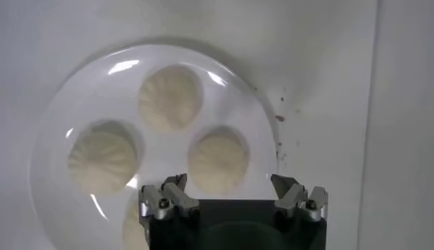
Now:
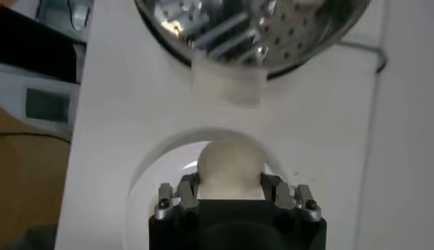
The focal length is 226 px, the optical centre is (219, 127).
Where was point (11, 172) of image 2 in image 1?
out of view
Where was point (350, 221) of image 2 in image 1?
[353, 162]
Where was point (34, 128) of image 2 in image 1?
out of view
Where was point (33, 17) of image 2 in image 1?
out of view
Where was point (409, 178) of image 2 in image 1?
[424, 105]
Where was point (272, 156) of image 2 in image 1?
[248, 76]
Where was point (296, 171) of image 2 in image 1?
[281, 96]
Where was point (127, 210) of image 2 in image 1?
[37, 145]
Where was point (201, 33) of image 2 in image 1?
out of view
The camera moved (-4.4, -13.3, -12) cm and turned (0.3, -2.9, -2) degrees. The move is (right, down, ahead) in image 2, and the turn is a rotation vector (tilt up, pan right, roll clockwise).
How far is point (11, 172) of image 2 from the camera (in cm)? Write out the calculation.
In image 1: out of view, so can't triangulate
Depth: about 108.5 cm
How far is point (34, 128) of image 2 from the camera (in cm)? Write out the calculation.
In image 1: out of view, so can't triangulate
Depth: about 107.1 cm
